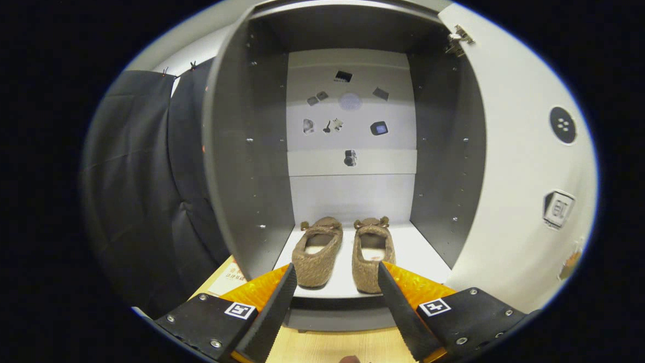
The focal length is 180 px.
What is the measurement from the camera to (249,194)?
0.849ft

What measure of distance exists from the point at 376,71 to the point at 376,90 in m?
0.075

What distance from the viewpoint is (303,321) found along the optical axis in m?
0.296

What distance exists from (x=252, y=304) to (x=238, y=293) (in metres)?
0.017

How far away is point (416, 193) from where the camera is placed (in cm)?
41.8

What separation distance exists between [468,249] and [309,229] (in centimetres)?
28.0

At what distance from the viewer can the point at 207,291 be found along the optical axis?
462 millimetres

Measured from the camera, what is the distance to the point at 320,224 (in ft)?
1.160

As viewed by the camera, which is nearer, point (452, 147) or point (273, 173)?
point (452, 147)

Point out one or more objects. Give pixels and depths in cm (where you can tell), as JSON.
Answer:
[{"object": "cabinet door", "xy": [521, 169]}, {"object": "grey shoe cabinet", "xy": [245, 151], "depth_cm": 25.0}, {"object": "paper sheet", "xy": [229, 277], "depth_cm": 46.5}]

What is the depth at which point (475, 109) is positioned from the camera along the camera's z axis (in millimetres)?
167

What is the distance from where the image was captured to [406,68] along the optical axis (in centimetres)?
37.0

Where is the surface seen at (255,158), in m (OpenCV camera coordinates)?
(-0.111, -0.045, 0.281)

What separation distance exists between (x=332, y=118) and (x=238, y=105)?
0.838 ft

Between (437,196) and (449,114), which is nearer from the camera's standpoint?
(449,114)

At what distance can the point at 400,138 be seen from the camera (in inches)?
16.28

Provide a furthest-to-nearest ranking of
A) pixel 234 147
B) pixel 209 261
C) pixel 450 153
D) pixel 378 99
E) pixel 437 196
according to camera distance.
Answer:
pixel 209 261 → pixel 378 99 → pixel 437 196 → pixel 450 153 → pixel 234 147

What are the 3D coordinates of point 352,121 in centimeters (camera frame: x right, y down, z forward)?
(7.2, -17.3, 41.8)
